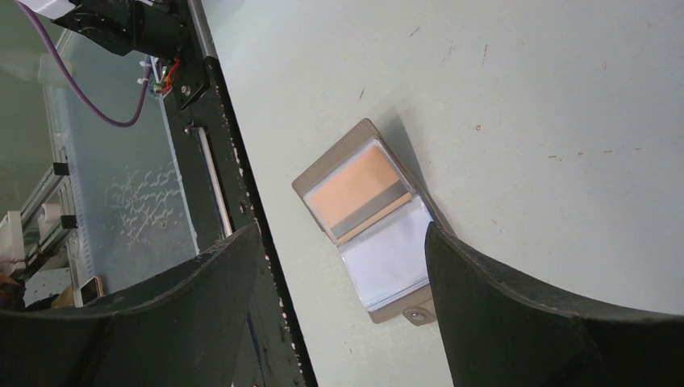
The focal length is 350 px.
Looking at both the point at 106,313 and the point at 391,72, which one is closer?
the point at 106,313

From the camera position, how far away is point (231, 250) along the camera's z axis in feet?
0.37

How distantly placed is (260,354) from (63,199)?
652 mm

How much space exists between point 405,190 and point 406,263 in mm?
61

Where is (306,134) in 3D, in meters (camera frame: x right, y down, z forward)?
(-0.042, -0.063, 0.373)

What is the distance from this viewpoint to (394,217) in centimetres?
30.2

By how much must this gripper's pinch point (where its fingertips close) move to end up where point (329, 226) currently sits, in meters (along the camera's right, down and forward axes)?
(-0.013, 0.014, 0.180)

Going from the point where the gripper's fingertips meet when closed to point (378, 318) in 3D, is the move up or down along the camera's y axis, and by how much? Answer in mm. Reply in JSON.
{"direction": "down", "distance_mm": 96}

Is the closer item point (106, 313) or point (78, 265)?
point (106, 313)

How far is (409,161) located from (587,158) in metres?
0.13

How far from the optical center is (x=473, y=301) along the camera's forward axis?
93 mm

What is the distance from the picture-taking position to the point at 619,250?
0.728ft

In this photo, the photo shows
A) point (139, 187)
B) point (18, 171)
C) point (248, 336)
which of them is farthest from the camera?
point (18, 171)

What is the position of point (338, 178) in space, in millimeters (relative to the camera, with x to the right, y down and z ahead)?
(-6, -14, 315)

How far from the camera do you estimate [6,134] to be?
1008mm

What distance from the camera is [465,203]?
277mm

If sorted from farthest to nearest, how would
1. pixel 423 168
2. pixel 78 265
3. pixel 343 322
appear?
pixel 78 265 > pixel 343 322 > pixel 423 168

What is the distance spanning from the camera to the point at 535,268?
248mm

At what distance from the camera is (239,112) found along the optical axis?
0.44 meters

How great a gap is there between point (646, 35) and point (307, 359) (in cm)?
39.1

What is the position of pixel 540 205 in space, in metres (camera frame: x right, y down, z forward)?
(0.140, 0.009, 0.247)

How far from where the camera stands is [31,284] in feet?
2.88

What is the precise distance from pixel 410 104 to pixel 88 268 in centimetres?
70.8

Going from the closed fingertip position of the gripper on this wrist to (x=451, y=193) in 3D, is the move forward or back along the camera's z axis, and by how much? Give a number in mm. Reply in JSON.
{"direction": "forward", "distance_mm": 134}

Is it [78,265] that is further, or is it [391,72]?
[78,265]

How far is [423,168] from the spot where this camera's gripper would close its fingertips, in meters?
0.17

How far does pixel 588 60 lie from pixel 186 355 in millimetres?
283
